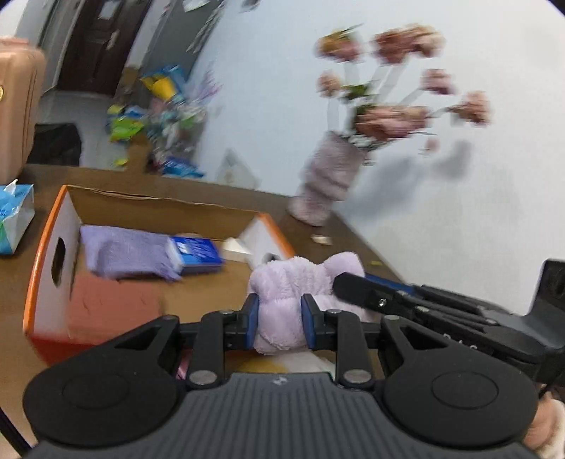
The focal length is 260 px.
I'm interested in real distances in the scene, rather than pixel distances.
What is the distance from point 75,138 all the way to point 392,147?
1.148 meters

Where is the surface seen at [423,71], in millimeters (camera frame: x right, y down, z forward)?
(442, -514, 619)

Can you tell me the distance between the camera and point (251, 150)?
4.367 ft

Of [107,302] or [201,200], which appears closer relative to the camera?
[107,302]

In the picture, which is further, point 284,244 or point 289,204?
point 289,204

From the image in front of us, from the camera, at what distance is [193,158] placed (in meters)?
1.944

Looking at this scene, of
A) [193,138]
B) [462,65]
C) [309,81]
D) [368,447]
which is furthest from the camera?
[193,138]

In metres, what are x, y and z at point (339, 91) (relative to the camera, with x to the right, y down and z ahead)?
(0.134, -0.333, 0.537)

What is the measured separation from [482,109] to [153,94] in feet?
8.884

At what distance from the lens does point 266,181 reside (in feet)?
4.009

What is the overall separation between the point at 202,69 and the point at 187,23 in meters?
0.635

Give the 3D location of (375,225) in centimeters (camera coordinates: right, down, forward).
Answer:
(28.8, -3.1, 77.4)

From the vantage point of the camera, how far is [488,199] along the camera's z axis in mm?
507

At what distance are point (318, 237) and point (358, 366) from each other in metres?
0.567

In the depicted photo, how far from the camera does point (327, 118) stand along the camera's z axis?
0.939 m

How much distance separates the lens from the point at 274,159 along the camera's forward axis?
1.178 meters

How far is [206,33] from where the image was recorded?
6.812 feet

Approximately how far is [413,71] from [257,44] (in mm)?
1154

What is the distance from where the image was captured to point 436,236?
24.53 inches

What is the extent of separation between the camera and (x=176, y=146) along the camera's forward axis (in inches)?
73.22

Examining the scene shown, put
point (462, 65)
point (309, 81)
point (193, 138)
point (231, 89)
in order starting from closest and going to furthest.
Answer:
1. point (462, 65)
2. point (309, 81)
3. point (231, 89)
4. point (193, 138)

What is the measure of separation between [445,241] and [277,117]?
940 mm

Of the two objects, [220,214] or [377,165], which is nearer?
[220,214]
